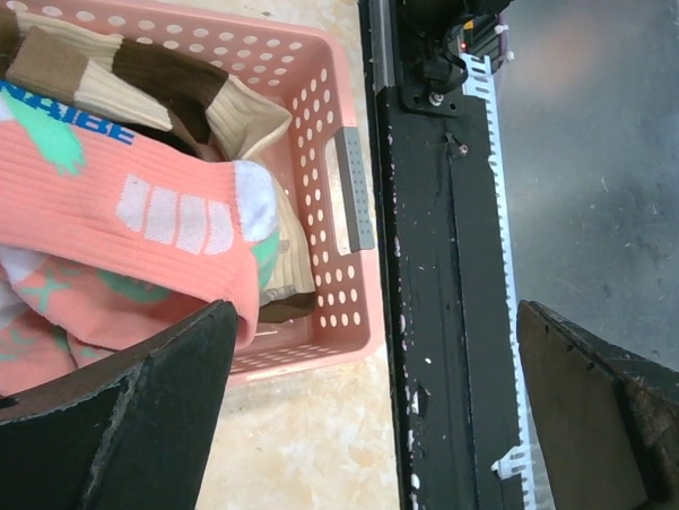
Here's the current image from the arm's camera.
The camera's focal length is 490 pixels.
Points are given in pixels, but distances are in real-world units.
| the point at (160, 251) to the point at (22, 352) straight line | 7.4cm |
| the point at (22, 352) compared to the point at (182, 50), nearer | the point at (22, 352) |
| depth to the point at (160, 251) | 23.7cm |
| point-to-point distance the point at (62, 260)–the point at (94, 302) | 2.5cm |
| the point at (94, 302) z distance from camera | 24.6cm |
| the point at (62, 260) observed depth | 23.4cm |
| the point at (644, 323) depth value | 52.9cm |
